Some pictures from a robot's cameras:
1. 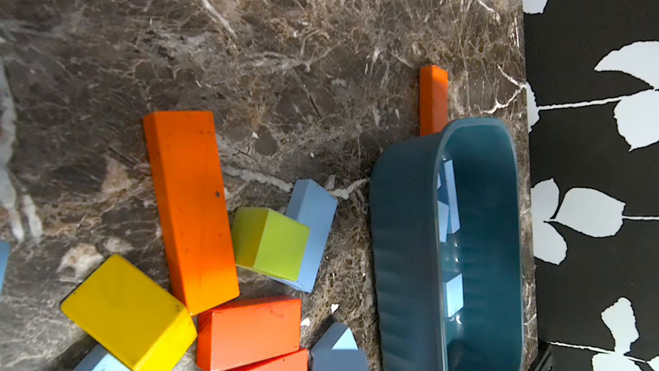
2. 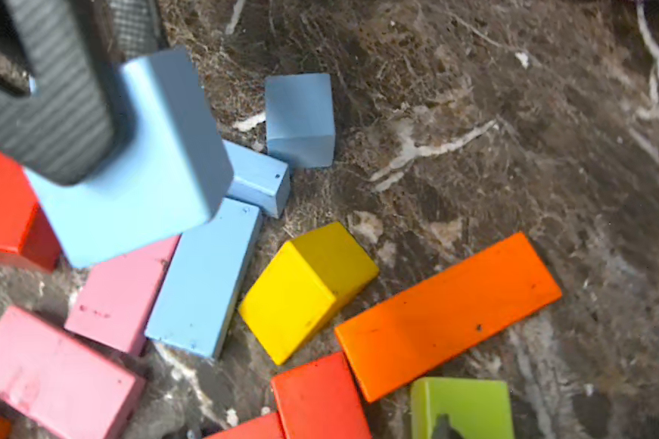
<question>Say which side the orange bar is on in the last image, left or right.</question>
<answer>right</answer>
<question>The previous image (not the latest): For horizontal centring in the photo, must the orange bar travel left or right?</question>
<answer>right</answer>
